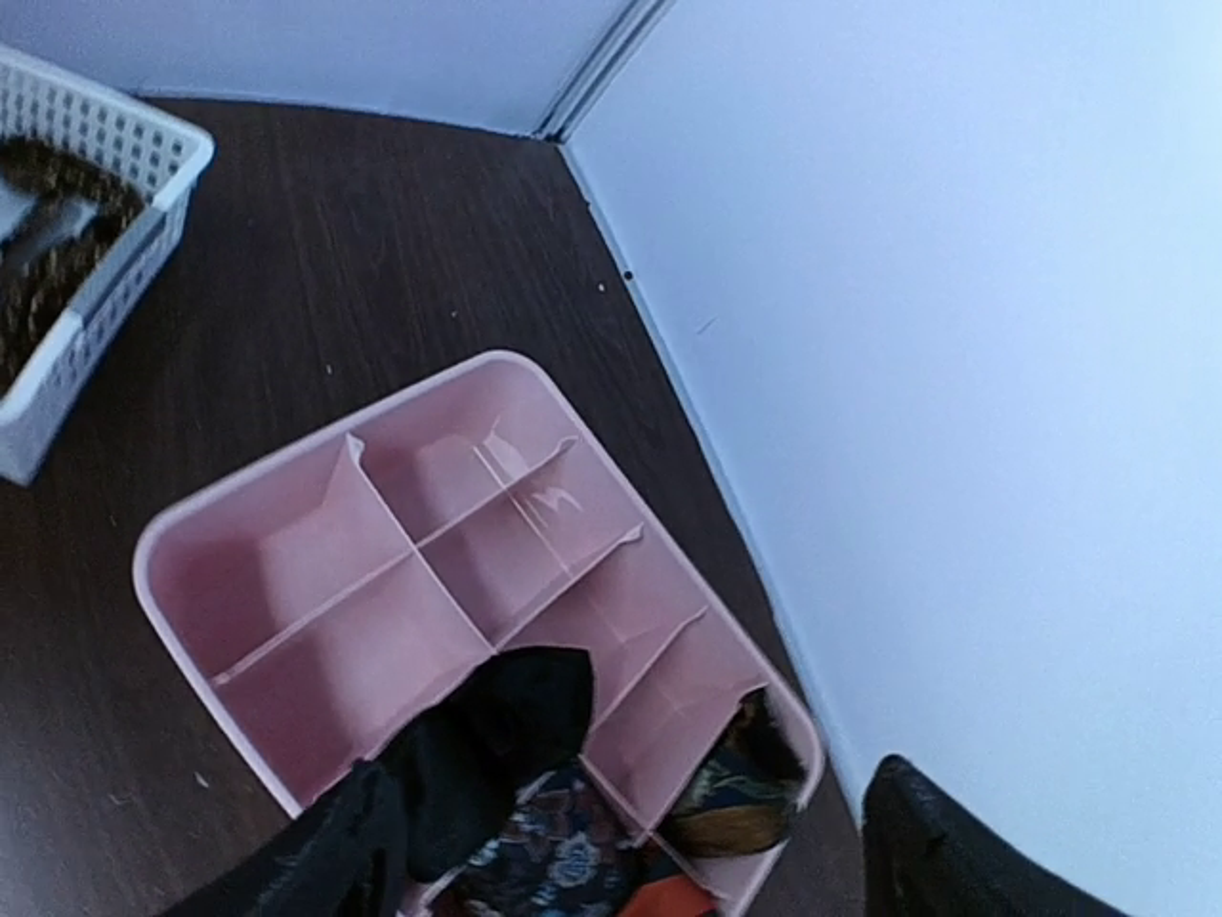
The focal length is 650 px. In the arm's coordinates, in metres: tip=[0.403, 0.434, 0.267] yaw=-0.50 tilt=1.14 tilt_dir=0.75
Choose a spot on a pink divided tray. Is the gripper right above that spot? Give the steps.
Pink divided tray: at (455, 524)
Going straight down, the gripper lands at: (339, 819)
Gap right in the picture ≈ 0.034 m
Gap up in the picture ≈ 0.163 m
Picture right, in the arm's axes = (cos(yaw), sin(yaw)) = (cos(-0.50), sin(-0.50)) = (0.878, -0.479)
Picture up, in the arm's axes = (-sin(yaw), cos(yaw)) = (0.479, 0.878)
Move = gap right × picture right + gap up × picture up = 0.034 × (0.878, -0.479) + 0.163 × (0.479, 0.878) = (0.108, 0.127) m
Goal = tip + move = (0.403, 0.434) + (0.108, 0.127) = (0.511, 0.561) m
Length of the move = √(0.108² + 0.127²) = 0.167 m
Lined up (within 0.02 m)? 0.167 ≥ 0.02, so no
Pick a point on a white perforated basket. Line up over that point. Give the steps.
White perforated basket: at (125, 142)
Going straight down, the gripper lands at: (339, 819)
Gap right in the picture ≈ -0.241 m
Gap up in the picture ≈ 0.303 m
Picture right, in the arm's axes = (cos(yaw), sin(yaw)) = (cos(-0.50), sin(-0.50)) = (0.878, -0.479)
Picture up, in the arm's axes = (-sin(yaw), cos(yaw)) = (0.479, 0.878)
Move = gap right × picture right + gap up × picture up = -0.241 × (0.878, -0.479) + 0.303 × (0.479, 0.878) = (-0.066, 0.381) m
Goal = tip + move = (0.403, 0.434) + (-0.066, 0.381) = (0.337, 0.815) m
Length of the move = √((-0.066)² + 0.381²) = 0.387 m
Lined up before the move (within 0.02 m)? 0.387 ≥ 0.02, so no
